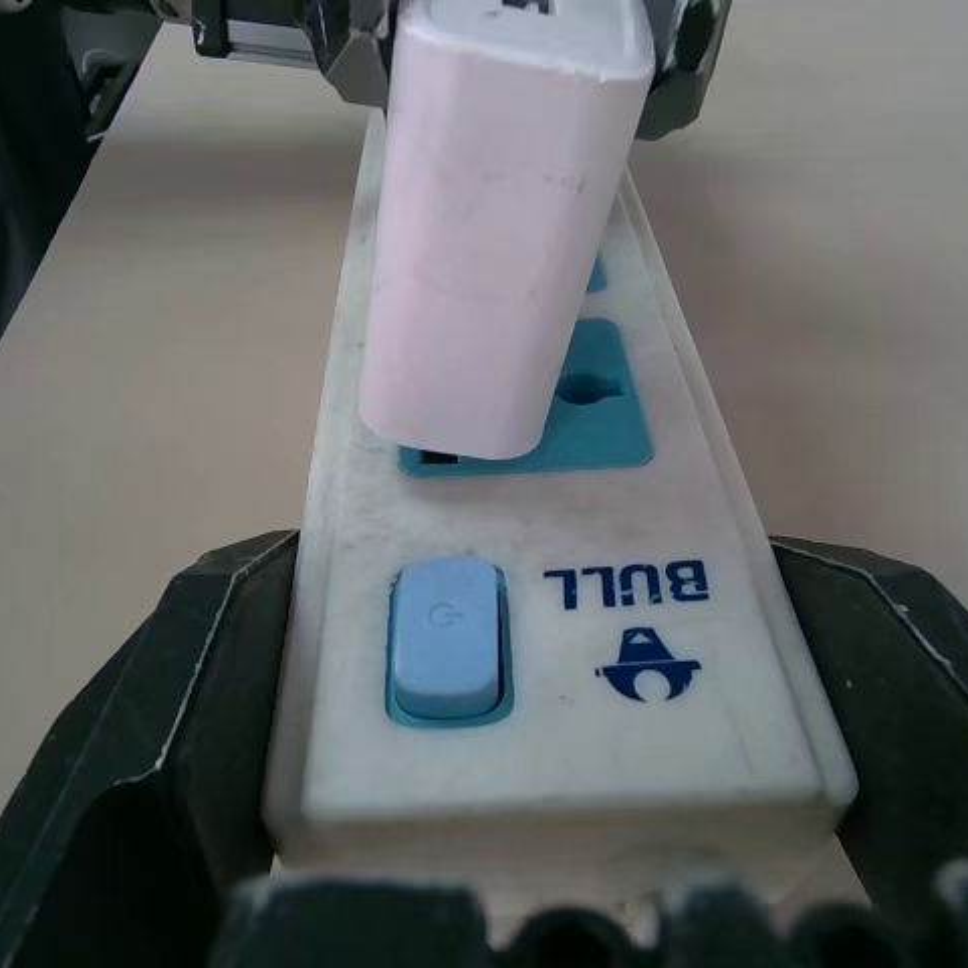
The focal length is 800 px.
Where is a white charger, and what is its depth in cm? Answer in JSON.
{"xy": [499, 224], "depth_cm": 7.7}
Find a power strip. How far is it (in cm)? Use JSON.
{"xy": [720, 704], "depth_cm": 7.8}
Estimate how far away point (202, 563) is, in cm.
8.2
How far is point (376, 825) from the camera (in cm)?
7.1
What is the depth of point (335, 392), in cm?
11.1
